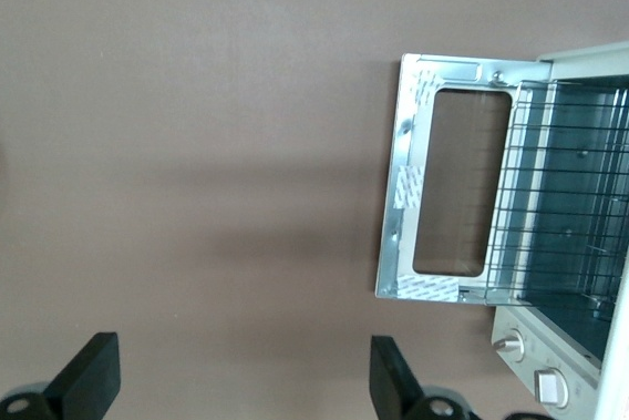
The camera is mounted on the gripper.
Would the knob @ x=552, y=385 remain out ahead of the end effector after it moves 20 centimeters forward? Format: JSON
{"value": true}
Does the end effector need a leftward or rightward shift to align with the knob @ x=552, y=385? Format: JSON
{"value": "right"}
